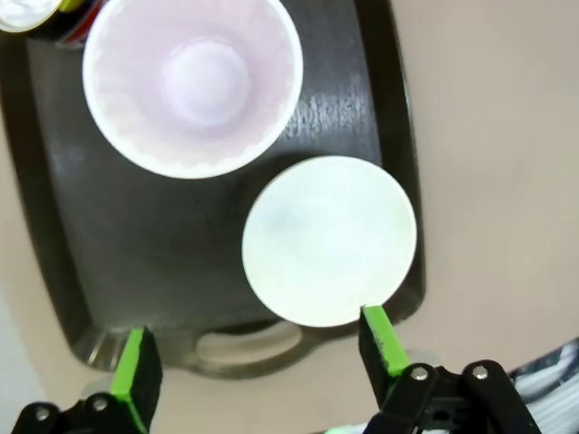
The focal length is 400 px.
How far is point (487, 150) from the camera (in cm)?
29.2
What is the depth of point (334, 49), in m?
0.276
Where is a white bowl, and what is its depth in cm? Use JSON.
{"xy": [331, 242], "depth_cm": 24.7}
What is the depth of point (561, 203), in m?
0.302
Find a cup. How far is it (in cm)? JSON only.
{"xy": [193, 68], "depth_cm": 27.4}
